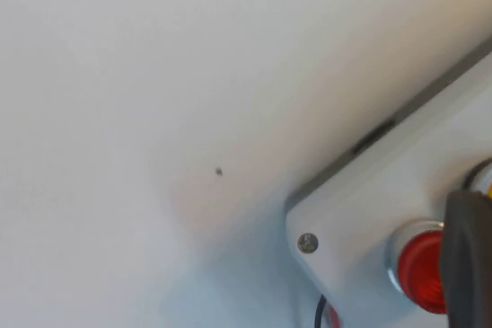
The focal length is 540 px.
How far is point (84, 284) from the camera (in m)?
0.268
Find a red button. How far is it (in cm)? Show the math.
Location: (417, 267)
Endpoints: (418, 234), (422, 307)
Span in pixels = √((422 − 418)² + (307 − 234)²) = 73 px
Real span ≈ 2.4 cm
Distance = focal length × real span ÷ span in pixels = 540 × 2.4 ÷ 73 = 17.8 cm
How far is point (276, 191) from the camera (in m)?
0.266
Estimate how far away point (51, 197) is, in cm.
26.5
